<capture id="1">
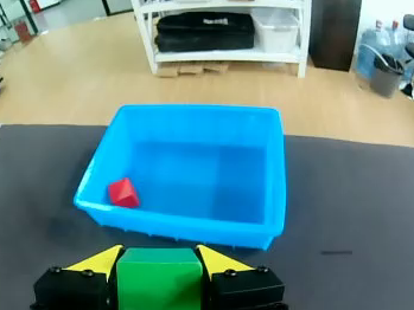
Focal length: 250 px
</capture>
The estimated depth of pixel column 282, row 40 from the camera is 152.4 cm.
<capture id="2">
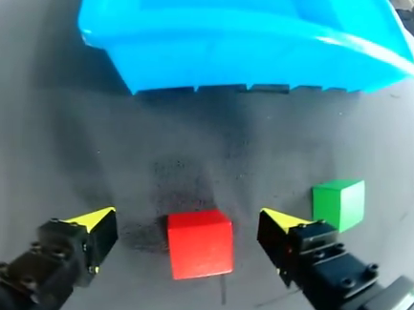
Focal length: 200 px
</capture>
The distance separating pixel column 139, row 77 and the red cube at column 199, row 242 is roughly 8.6 cm.
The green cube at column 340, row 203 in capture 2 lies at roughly 10.4 cm from the camera.
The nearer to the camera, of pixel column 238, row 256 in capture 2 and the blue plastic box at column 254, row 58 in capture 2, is the blue plastic box at column 254, row 58 in capture 2.
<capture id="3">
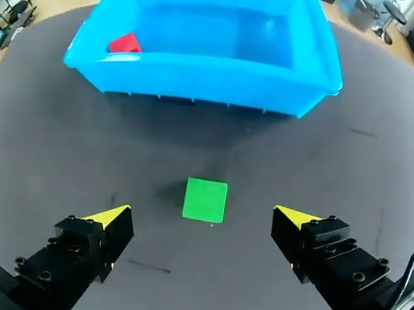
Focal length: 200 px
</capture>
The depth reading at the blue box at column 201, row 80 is 14.1 cm.
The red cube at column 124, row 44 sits 16.4 cm from the camera.
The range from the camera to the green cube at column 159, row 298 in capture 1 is 8.2 cm.
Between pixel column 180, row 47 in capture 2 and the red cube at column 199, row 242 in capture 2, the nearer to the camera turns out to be pixel column 180, row 47 in capture 2.
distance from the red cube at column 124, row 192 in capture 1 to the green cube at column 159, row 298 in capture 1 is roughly 23.6 cm
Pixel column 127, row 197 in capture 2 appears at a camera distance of 10.9 cm.
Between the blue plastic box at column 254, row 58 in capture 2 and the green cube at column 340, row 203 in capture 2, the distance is 9.9 cm.
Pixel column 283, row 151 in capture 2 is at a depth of 12.6 cm.
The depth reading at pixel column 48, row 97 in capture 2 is 10.1 cm.
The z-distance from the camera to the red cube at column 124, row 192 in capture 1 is 30.1 cm.
